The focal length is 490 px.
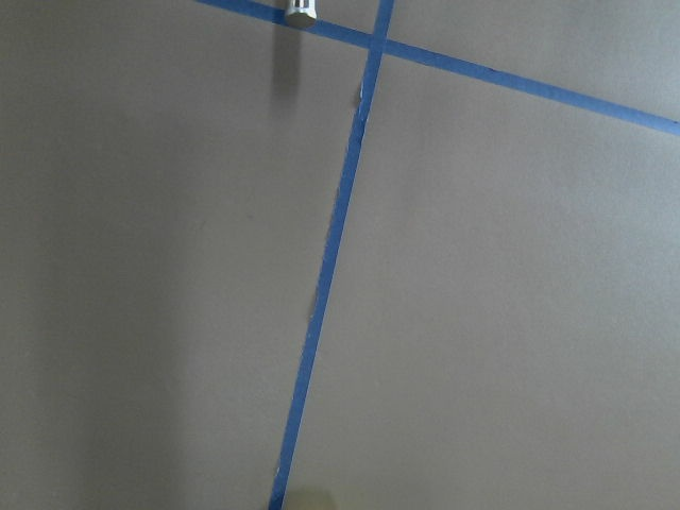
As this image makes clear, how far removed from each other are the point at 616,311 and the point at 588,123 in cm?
15.2

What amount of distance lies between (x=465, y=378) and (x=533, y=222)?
13.2 centimetres

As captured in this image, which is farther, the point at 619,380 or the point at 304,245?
the point at 619,380

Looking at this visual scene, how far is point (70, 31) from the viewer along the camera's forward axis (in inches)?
12.44

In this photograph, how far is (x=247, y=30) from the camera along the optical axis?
33.2 cm

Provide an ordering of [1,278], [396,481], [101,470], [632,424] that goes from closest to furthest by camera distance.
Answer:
[1,278], [101,470], [396,481], [632,424]

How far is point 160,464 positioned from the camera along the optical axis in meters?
0.355

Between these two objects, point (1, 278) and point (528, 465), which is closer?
point (1, 278)

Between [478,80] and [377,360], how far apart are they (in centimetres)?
22.1

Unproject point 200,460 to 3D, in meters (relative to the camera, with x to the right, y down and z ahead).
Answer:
(-0.103, 0.151, 0.359)

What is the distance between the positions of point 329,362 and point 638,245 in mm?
263

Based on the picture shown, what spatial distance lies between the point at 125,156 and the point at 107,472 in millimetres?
223

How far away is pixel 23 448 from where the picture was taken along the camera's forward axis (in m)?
0.339

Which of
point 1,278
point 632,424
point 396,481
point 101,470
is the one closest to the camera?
point 1,278

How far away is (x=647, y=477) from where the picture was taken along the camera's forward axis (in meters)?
0.418

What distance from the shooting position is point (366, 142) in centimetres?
35.3

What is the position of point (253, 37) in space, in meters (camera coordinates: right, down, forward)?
(-0.060, -0.146, 0.333)

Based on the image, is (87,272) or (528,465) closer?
(87,272)

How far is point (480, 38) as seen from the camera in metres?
0.357

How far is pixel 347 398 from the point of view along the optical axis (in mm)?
371

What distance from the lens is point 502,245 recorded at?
376 millimetres

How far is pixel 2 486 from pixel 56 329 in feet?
0.386

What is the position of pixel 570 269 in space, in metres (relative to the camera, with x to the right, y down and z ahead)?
(0.180, 0.013, 0.387)
